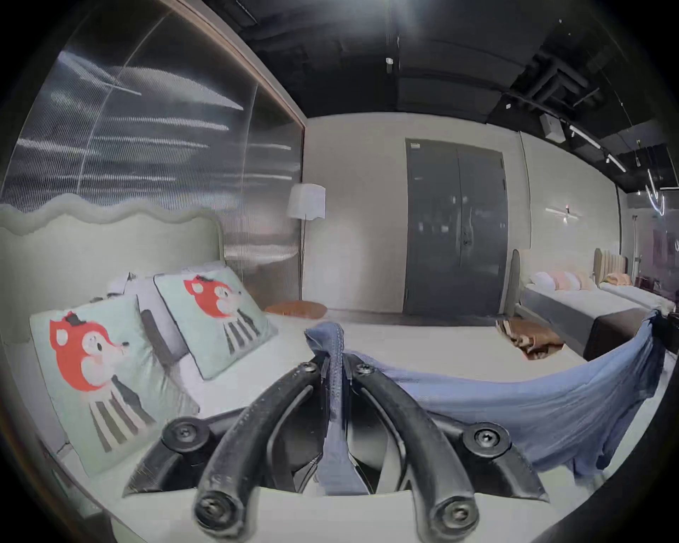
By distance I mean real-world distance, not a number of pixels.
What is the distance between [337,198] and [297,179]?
58.9cm

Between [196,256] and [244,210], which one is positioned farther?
[244,210]

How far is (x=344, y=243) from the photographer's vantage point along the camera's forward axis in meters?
2.565

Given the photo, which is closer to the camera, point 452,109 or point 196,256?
point 196,256

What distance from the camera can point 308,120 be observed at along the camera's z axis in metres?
2.441

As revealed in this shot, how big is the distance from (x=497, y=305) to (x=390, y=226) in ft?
6.268

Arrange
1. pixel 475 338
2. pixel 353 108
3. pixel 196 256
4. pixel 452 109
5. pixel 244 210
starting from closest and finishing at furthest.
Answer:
pixel 475 338 < pixel 196 256 < pixel 244 210 < pixel 452 109 < pixel 353 108

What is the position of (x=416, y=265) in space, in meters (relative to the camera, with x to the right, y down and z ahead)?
(0.973, -0.073, 2.460)

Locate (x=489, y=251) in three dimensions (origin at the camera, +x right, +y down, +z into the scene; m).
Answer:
(1.983, -0.255, 2.195)

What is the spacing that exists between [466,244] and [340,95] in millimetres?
2828

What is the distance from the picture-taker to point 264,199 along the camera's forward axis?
1.778m

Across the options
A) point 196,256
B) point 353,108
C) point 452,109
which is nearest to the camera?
point 196,256

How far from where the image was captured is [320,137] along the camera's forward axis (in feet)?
8.026

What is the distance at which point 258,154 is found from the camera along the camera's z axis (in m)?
1.591

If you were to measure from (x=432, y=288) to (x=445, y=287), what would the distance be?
18.3cm

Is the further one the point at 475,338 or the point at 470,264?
the point at 470,264

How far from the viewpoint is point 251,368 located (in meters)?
0.590

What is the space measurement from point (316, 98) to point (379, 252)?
260.0cm

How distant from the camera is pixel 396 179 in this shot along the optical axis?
2324 millimetres

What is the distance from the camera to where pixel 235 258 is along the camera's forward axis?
143.3 cm

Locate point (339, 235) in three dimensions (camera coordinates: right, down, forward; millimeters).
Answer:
(-9, -461, 2563)

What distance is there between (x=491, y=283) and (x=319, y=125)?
10.790 ft

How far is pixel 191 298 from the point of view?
0.595 metres
